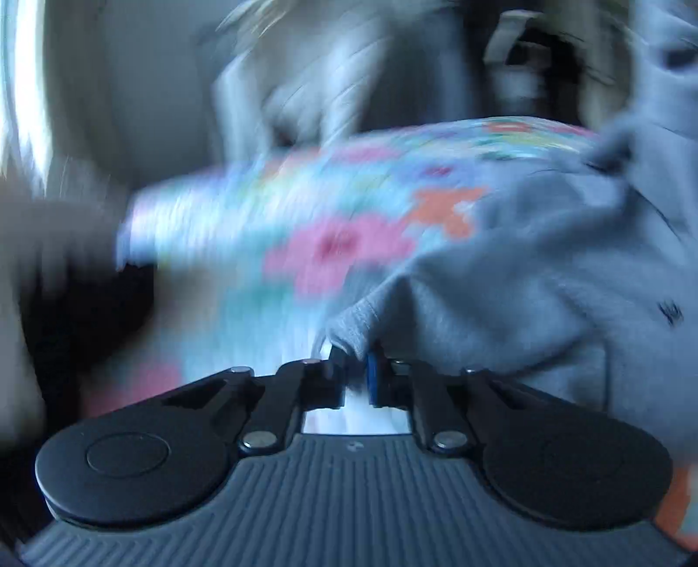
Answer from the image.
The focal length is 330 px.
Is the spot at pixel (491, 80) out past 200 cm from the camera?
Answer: Nope.
